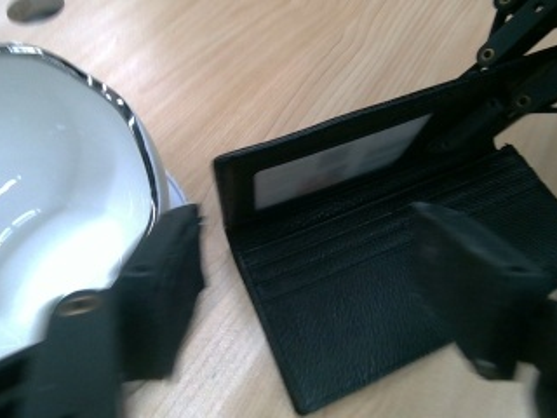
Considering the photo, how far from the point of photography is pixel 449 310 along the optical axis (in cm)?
8.7

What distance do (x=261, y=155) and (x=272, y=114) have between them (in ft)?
0.421

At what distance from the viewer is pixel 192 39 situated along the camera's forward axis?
0.314 m

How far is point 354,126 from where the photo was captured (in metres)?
0.160

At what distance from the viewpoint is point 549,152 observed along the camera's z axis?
0.259 metres

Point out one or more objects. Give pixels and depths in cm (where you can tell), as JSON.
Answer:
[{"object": "white bowl", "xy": [4, 201], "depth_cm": 19.3}, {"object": "clear window", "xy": [335, 161]}]

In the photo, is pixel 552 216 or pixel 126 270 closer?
pixel 126 270

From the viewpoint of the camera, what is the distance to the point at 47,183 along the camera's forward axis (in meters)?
0.204

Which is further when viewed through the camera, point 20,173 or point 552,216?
point 552,216

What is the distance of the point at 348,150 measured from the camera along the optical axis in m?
0.178

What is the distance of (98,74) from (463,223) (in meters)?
0.294

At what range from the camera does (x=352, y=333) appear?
0.188 m

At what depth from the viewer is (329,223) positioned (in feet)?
0.711

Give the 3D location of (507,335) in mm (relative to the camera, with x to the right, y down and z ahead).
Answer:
(43, 24, 72)

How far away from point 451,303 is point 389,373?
111 millimetres

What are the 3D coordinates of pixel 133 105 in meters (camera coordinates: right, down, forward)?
(-0.107, -0.076, 0.275)

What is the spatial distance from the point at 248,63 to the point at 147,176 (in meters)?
0.184

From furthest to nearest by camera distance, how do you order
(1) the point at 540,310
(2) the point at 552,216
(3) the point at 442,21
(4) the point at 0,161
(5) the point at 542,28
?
(3) the point at 442,21 → (2) the point at 552,216 → (4) the point at 0,161 → (5) the point at 542,28 → (1) the point at 540,310
